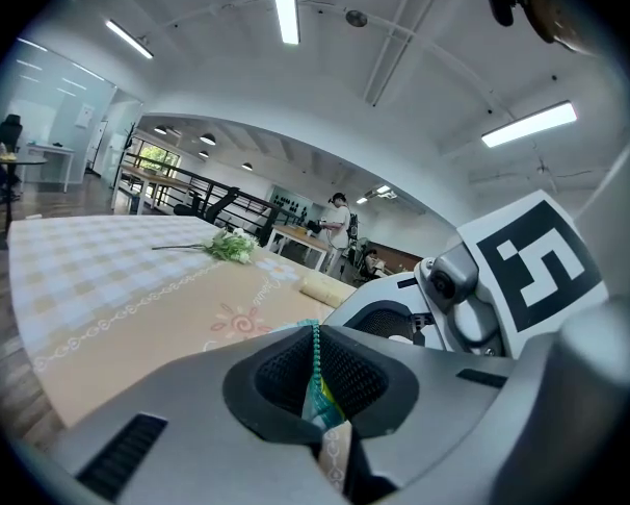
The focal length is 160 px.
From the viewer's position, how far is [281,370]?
68 mm

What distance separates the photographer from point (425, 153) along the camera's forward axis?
2461 millimetres

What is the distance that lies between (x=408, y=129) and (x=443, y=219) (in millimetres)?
1972

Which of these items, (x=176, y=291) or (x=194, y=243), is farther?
(x=194, y=243)

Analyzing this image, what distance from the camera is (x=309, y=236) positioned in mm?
2650

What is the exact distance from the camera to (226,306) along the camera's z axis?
287mm

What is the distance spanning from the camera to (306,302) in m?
0.453

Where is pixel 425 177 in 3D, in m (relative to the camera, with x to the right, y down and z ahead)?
(2.189, -1.479, 2.566)

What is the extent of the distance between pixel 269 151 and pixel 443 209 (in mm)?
4710

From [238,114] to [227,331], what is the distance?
3.690 metres

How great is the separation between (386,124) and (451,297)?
3.574 m

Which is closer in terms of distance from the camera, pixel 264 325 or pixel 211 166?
pixel 264 325

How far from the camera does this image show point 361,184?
4.536m

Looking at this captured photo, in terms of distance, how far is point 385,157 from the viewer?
2496 millimetres

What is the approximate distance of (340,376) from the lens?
0.077 m

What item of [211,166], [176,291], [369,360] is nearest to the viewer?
[369,360]

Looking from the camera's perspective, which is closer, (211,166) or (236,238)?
(236,238)

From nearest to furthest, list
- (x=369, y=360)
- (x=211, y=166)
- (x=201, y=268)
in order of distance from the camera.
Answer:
(x=369, y=360) < (x=201, y=268) < (x=211, y=166)

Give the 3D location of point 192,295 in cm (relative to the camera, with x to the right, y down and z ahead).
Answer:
(-24.6, 8.6, 26.3)

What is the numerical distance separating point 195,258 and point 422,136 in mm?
3973

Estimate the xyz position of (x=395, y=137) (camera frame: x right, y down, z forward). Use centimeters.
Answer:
(153.2, -217.0, 240.7)

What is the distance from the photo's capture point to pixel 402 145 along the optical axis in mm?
2437

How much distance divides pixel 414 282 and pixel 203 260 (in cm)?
49.8
